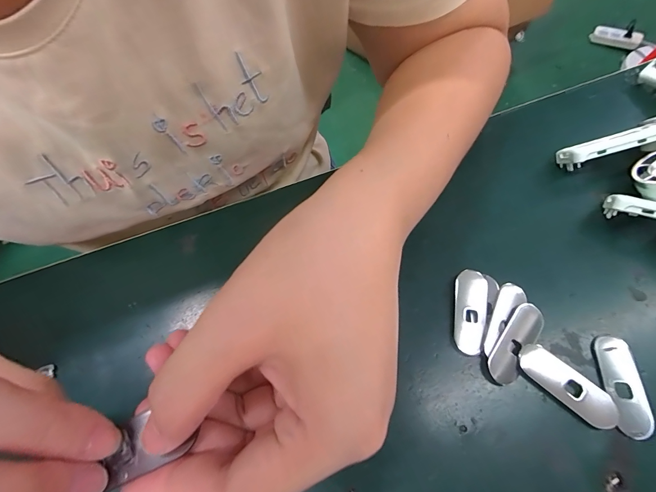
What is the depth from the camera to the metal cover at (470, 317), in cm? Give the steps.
Opposite edges: (472, 269), (468, 355)
True size across the view ≈ 5.2 cm
Size in the image = √((472 - 468)² + (355 - 269)²) = 86 px
Focal length ≈ 330 px
Depth = focal length · true size / size in the image = 330 · 5.2 / 86 = 20.0 cm
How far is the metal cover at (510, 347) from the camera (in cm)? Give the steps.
Opposite edges: (535, 306), (495, 382)
True size across the view ≈ 4.9 cm
Size in the image = √((535 - 495)² + (382 - 306)²) = 86 px
Depth = focal length · true size / size in the image = 330 · 4.9 / 86 = 18.8 cm
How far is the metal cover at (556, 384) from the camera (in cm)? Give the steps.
Opposite edges: (521, 349), (617, 424)
True size across the view ≈ 6.6 cm
Size in the image = √((617 - 521)² + (424 - 349)²) = 122 px
Depth = focal length · true size / size in the image = 330 · 6.6 / 122 = 17.9 cm
